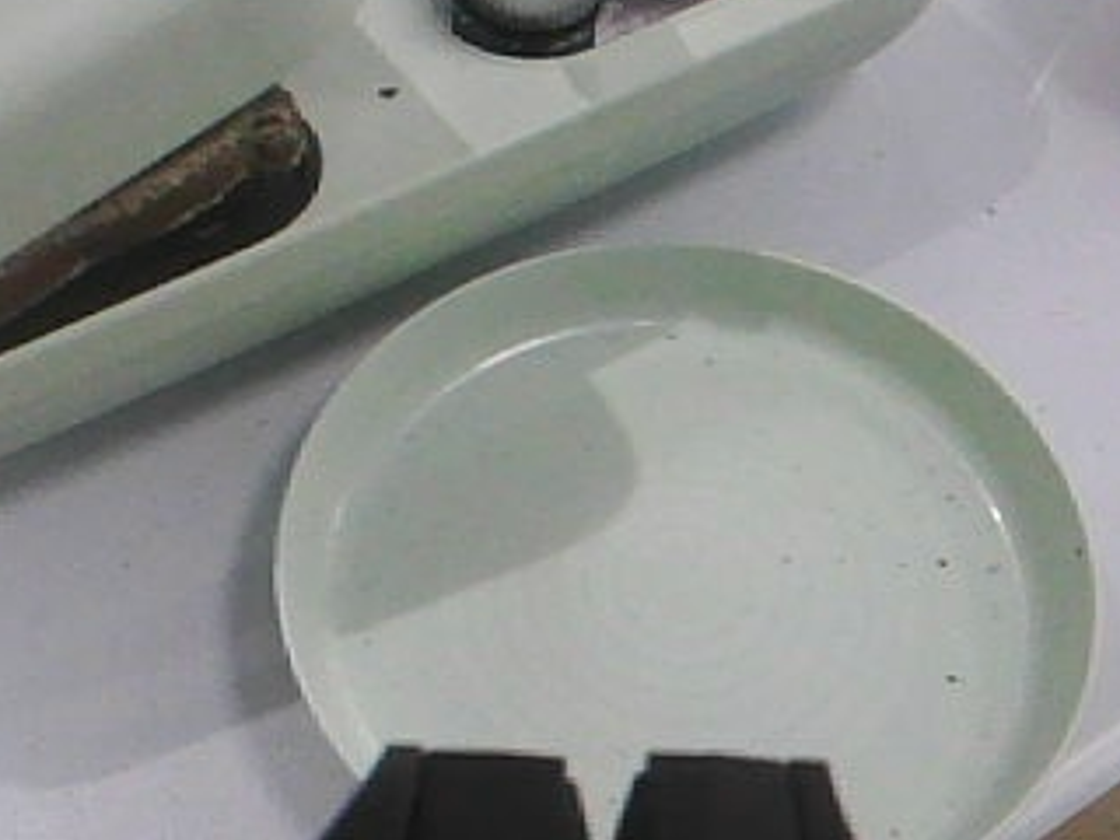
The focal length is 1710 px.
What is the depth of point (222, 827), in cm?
36.3
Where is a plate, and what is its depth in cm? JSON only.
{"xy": [631, 502], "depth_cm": 41.1}
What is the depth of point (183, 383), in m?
0.43
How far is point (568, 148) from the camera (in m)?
0.42
